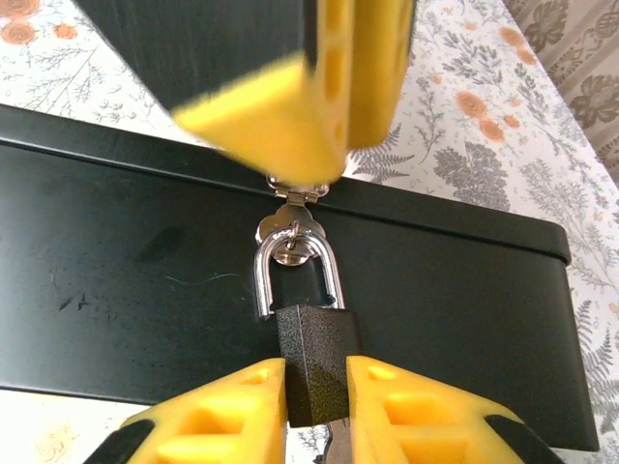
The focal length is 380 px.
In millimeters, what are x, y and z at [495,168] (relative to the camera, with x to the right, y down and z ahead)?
(205, -70, 419)

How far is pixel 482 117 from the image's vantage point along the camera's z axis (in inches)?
17.76

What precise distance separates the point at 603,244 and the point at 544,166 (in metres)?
0.105

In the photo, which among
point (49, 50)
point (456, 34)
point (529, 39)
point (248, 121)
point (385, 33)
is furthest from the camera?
point (529, 39)

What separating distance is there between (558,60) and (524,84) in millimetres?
82

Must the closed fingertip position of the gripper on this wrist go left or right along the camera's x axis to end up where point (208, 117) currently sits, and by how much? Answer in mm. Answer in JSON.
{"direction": "left", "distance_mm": 22}

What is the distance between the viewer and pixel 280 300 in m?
0.118

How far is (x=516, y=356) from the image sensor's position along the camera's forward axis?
0.131 m

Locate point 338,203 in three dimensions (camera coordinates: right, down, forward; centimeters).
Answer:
(1.0, -1.0, 13.6)

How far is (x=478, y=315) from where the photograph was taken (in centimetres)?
13.4

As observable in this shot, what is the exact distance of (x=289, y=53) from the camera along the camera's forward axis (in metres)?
0.063

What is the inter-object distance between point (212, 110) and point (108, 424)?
0.250m

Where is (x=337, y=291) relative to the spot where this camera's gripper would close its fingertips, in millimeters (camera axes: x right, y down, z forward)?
(6, -17, 23)

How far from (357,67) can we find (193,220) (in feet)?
0.239

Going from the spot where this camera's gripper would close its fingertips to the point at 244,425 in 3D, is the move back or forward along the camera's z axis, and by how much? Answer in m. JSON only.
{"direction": "back", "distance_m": 0.030}

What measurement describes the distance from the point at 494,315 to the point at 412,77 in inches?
15.34

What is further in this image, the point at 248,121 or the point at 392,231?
the point at 392,231

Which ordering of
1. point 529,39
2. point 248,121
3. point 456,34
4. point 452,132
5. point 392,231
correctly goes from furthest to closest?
point 529,39 > point 456,34 > point 452,132 > point 392,231 > point 248,121

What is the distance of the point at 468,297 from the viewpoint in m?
0.136

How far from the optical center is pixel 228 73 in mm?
69

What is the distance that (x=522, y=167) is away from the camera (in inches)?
16.95

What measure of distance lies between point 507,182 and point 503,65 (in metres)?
0.202

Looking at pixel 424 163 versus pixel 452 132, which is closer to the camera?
pixel 424 163

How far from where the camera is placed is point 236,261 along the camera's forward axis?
4.82 inches

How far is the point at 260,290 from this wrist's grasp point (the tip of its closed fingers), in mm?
32

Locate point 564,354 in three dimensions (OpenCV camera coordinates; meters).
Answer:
(0.092, 0.045, 0.136)

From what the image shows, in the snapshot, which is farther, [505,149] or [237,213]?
[505,149]
